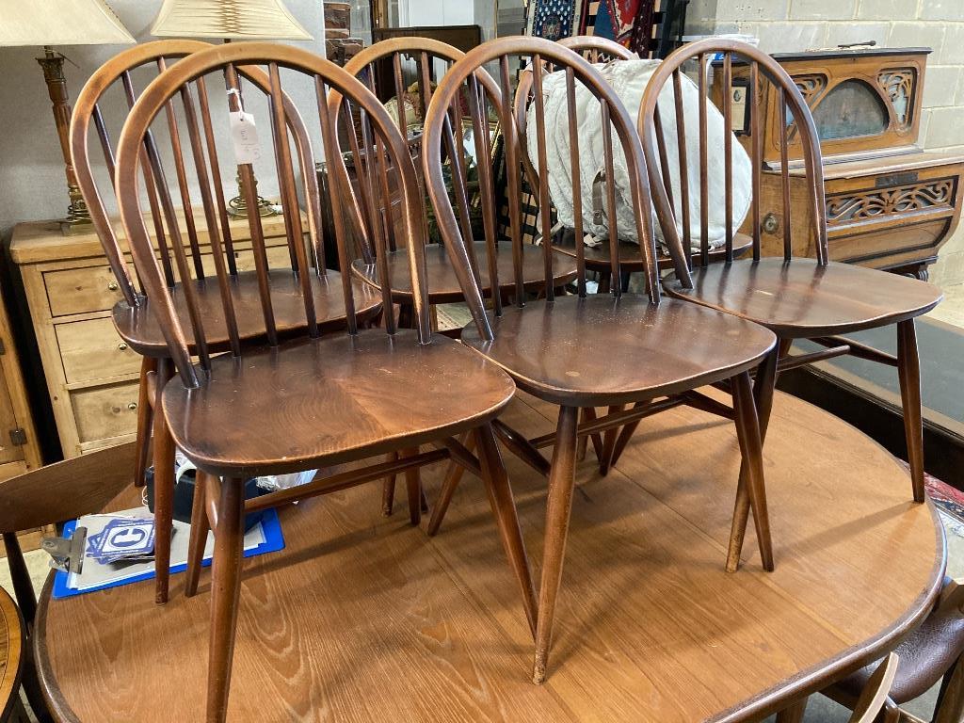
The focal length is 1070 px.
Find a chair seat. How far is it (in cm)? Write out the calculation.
Position in the image: (330, 401)
Opposite edges: (168, 425), (507, 377)
Apparent span = sqrt((507 - 168)^2 + (425 - 377)^2) = 342 px
True span: about 39.4 cm
Depth = focal length * true span / apparent span = 1070 * 39.4 / 342 = 123.3 cm
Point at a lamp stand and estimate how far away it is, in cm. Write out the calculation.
Position in the image: (64, 126)
Opposite edges: (48, 45), (79, 232)
Apparent span = sqrt((79 - 48)^2 + (232 - 45)^2) = 190 px
True span: about 34.9 cm
Depth = focal length * true span / apparent span = 1070 * 34.9 / 190 = 196.5 cm
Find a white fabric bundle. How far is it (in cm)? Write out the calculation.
Position in the image: (594, 154)
Opposite edges: (528, 112), (750, 195)
Apparent span = sqrt((750 - 528)^2 + (195 - 112)^2) = 237 px
True span: about 40.8 cm
Depth = focal length * true span / apparent span = 1070 * 40.8 / 237 = 184.2 cm
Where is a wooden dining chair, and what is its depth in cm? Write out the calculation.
Position in the image: (583, 321)
Opposite edges: (500, 41), (765, 567)
Apparent span = sqrt((765 - 500)^2 + (567 - 41)^2) = 589 px
True span: about 75.7 cm
Depth = focal length * true span / apparent span = 1070 * 75.7 / 589 = 137.5 cm
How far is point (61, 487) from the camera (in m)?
1.587
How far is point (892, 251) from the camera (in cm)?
249.4
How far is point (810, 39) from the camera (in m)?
2.731
